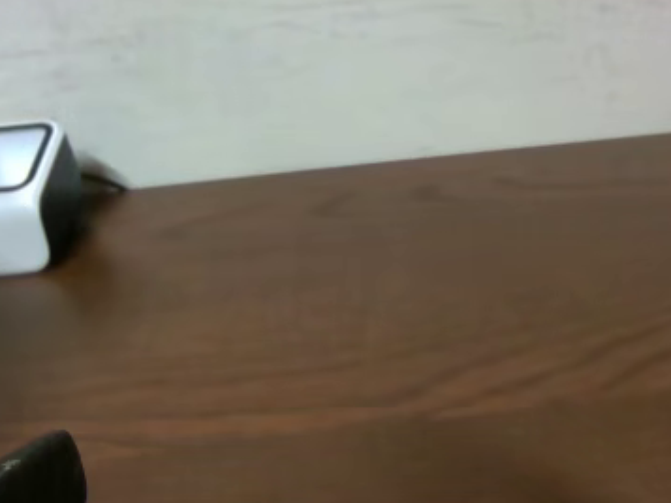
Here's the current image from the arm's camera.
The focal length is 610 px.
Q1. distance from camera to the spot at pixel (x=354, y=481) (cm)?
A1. 28.7

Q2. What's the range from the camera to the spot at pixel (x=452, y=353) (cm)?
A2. 35.5

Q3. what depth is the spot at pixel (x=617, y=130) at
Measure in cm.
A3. 60.0

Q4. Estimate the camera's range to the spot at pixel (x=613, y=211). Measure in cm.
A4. 47.9

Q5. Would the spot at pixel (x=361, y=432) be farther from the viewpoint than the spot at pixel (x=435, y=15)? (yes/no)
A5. no

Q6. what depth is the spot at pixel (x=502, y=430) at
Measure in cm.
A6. 30.2

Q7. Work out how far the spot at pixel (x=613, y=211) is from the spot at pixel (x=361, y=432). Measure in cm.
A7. 29.7

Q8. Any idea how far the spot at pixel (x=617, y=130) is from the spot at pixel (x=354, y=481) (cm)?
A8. 47.7

